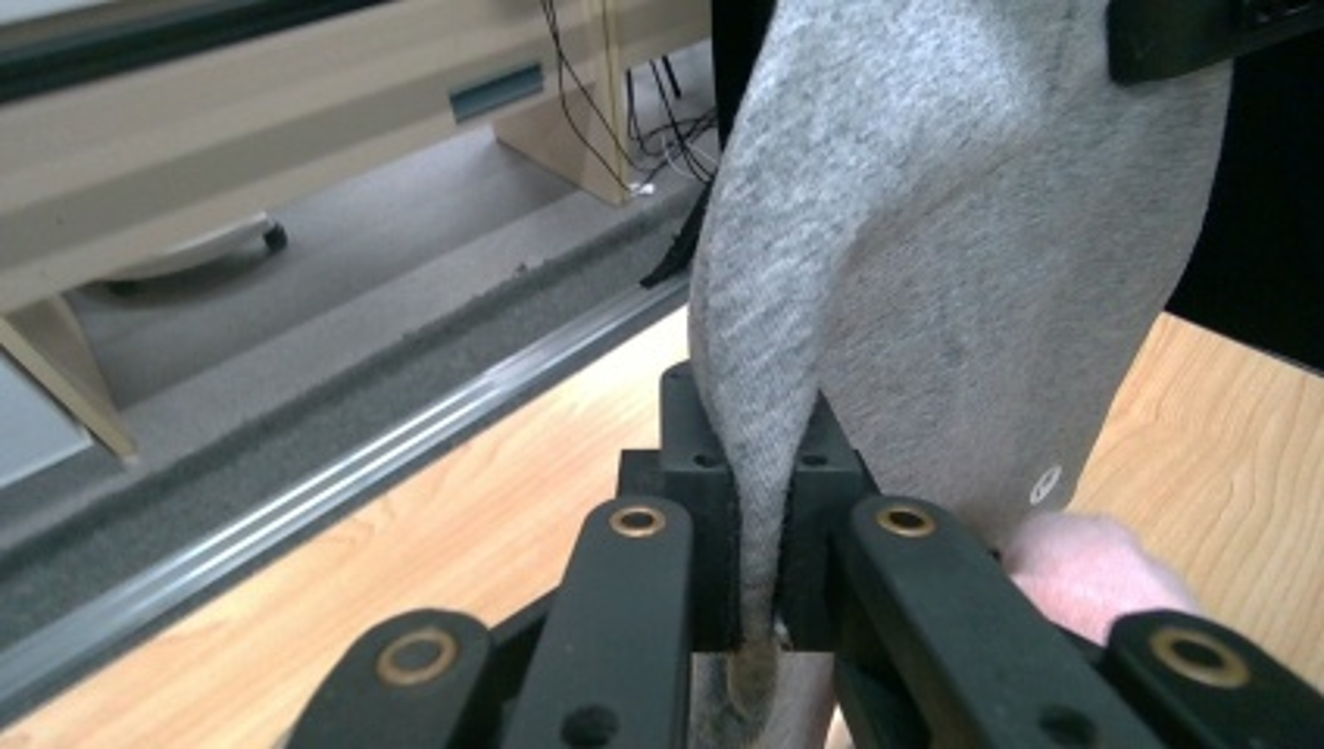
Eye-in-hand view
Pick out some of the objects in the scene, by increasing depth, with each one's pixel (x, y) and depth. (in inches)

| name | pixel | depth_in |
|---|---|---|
| beige desk | [1213, 447] | 15.6 |
| beige desk | [110, 176] | 39.1 |

